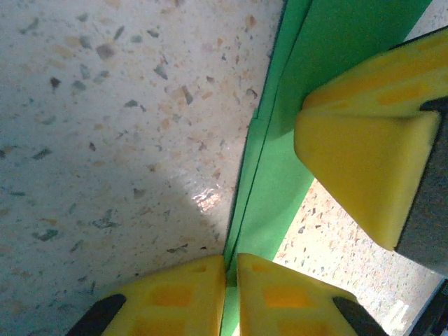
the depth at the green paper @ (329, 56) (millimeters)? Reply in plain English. That's 94 mm.
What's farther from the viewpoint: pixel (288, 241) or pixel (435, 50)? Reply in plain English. The farther one is pixel (288, 241).
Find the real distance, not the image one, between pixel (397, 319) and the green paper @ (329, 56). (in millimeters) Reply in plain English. They're about 274 mm apart.
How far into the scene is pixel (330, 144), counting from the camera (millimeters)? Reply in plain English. 71 mm.
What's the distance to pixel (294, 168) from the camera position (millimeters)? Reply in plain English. 100 mm, roughly.
